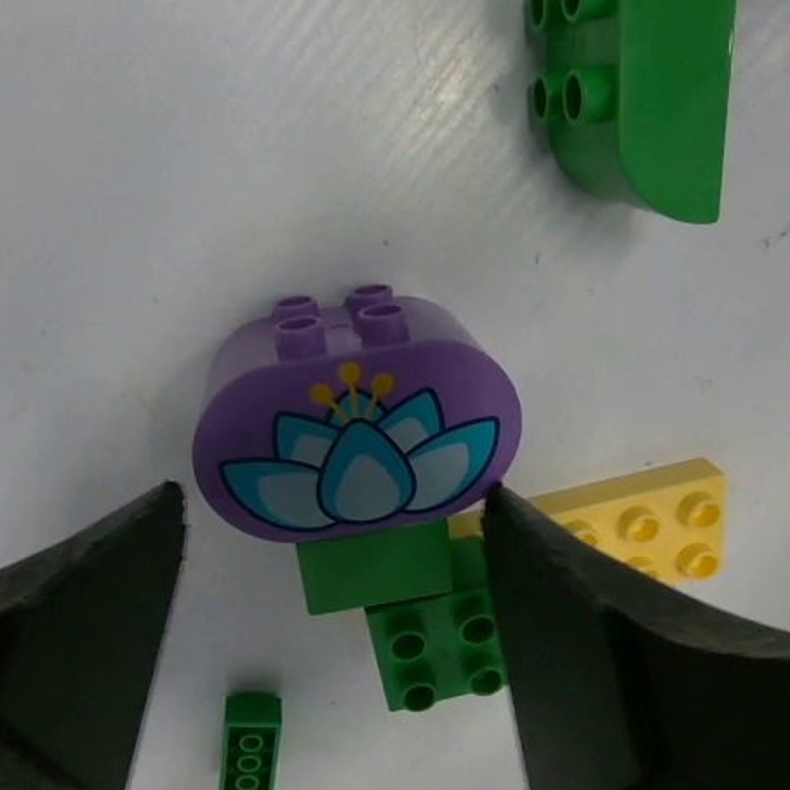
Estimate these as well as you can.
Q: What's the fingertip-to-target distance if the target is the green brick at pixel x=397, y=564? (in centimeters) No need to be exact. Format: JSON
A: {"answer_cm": 2}
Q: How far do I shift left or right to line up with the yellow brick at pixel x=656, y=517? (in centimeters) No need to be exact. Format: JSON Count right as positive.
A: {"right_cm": 8}
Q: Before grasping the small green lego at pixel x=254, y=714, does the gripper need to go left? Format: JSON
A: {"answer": true}
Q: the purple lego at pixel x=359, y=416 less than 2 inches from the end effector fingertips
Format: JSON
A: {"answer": true}
